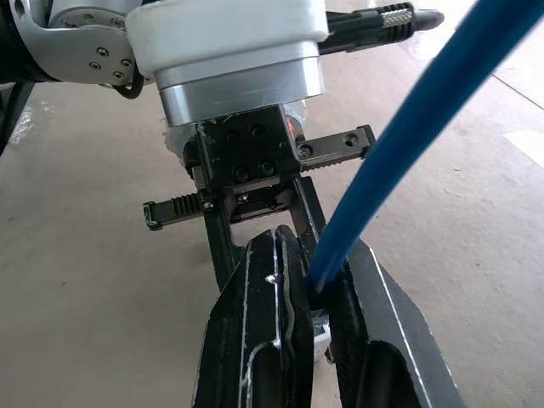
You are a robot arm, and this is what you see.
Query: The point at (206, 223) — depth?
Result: Approx. 13.5 centimetres
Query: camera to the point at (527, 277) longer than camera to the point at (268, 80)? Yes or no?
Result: Yes
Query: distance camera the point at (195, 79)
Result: Approx. 8.2 centimetres
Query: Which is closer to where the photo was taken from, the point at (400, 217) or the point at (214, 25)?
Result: The point at (214, 25)
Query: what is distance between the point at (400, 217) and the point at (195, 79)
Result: Approx. 14.1 centimetres
